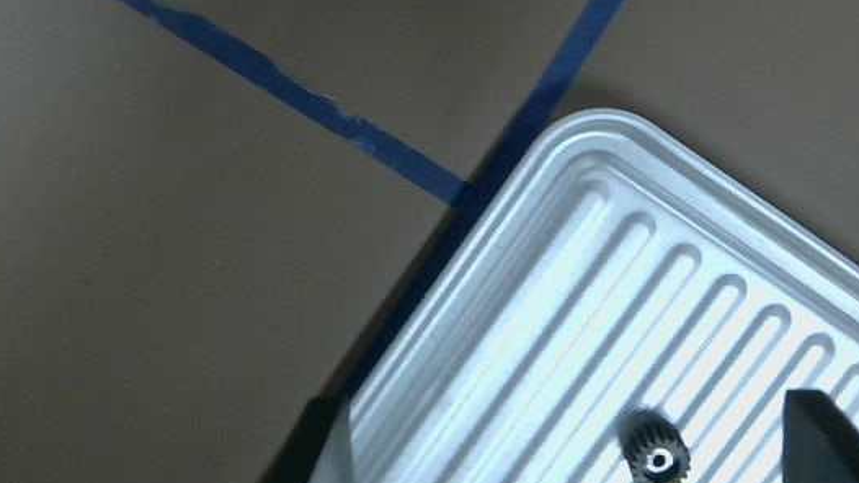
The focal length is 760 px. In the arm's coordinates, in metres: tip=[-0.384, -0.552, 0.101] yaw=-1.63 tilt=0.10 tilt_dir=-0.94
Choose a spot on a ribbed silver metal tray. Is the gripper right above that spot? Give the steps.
Ribbed silver metal tray: pixel (624, 279)
Where the gripper would land: (520, 295)
Gap right in the picture ≈ 0.037 m
Gap up in the picture ≈ 0.004 m
Picture right, in the arm's axes = (cos(yaw), sin(yaw)) = (cos(-1.63), sin(-1.63)) = (-0.059, -0.998)
Picture up, in the arm's axes = (-sin(yaw), cos(yaw)) = (0.998, -0.059)
Move = gap right × picture right + gap up × picture up = 0.037 × (-0.059, -0.998) + 0.004 × (0.998, -0.059) = (0.002, -0.037) m
New position = tip + move = (-0.384, -0.552) + (0.002, -0.037) = (-0.382, -0.589) m
Length of the move = √(0.002² + (-0.037)²) = 0.037 m
Lined up (within 0.02 m)? 0.037 ≥ 0.02, so no
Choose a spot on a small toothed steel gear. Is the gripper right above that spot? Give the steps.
Small toothed steel gear: pixel (657, 456)
Where the gripper would land: (520, 295)
Gap right in the picture ≈ 0.046 m
Gap up in the picture ≈ -0.056 m
Picture right, in the arm's axes = (cos(yaw), sin(yaw)) = (cos(-1.63), sin(-1.63)) = (-0.059, -0.998)
Picture up, in the arm's axes = (-sin(yaw), cos(yaw)) = (0.998, -0.059)
Move = gap right × picture right + gap up × picture up = 0.046 × (-0.059, -0.998) + (-0.056) × (0.998, -0.059) = (-0.059, -0.043) m
New position = tip + move = (-0.384, -0.552) + (-0.059, -0.043) = (-0.443, -0.595) m
Length of the move = √((-0.059)² + (-0.043)²) = 0.073 m
Lined up (within 0.02 m)? 0.073 ≥ 0.02, so no
